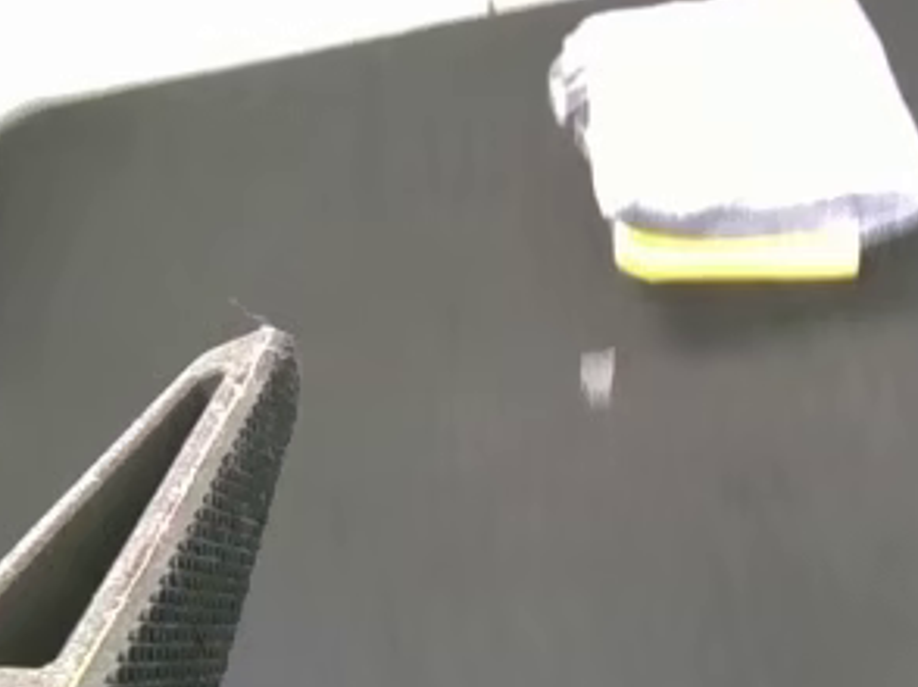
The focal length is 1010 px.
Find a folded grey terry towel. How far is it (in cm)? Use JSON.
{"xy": [735, 113], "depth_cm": 56.7}
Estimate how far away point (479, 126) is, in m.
0.693
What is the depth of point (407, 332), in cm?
57.7
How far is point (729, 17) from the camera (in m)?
0.627
